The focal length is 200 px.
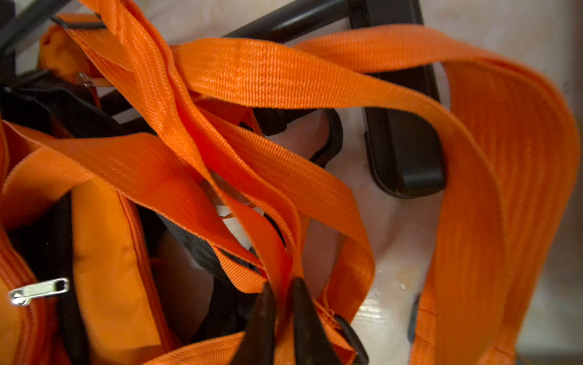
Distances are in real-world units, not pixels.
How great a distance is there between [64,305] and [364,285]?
223 mm

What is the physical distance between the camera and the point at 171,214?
102 millimetres

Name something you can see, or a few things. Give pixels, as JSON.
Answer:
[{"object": "orange strap", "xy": [274, 259]}]

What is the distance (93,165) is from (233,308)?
0.13 m

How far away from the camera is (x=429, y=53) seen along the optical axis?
8.2 cm

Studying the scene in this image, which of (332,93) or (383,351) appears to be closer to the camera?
(332,93)

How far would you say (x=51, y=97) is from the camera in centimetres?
14.6

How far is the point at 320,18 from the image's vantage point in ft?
0.44

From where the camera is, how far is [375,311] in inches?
5.43

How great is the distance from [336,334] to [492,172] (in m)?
0.10

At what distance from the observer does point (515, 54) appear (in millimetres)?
117

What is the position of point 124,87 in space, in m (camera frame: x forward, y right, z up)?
(0.140, -0.109, 0.056)

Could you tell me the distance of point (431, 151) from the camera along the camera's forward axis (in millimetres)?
97

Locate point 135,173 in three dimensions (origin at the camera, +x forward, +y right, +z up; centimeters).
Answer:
(10.5, -7.6, 0.1)

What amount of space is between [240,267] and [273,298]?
0.130 ft

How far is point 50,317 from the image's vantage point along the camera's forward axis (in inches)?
5.99

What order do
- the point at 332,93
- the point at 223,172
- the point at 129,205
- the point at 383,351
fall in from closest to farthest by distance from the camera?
1. the point at 332,93
2. the point at 223,172
3. the point at 383,351
4. the point at 129,205

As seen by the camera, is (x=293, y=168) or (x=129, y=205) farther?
(x=129, y=205)
